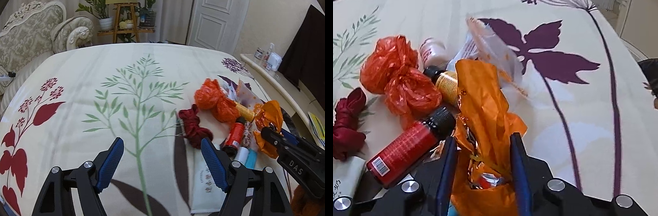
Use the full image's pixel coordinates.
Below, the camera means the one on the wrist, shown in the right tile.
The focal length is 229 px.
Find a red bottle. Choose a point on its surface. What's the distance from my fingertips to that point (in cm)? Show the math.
Where the fingertips would meet: pixel (483, 149), depth ≈ 12.9 cm
Red bottle: pixel (409, 149), depth ≈ 14.3 cm
Forward = object depth - fingertip depth = 14.3 - 12.9 = 1.4 cm
Right of the fingertips ≈ -4.9 cm
Down from the fingertips ≈ 0.6 cm
Distance = √(forward² + right² + down²) = √(1.4² + (-4.9)² + 0.6²) = 5.1 cm
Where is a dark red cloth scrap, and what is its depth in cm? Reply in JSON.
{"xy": [345, 127], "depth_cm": 16.1}
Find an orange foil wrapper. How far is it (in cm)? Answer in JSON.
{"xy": [483, 112], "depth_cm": 10.0}
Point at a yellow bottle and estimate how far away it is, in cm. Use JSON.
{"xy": [448, 84], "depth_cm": 17.6}
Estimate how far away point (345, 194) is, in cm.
12.7
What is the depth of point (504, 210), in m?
0.096
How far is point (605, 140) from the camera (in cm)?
14.7
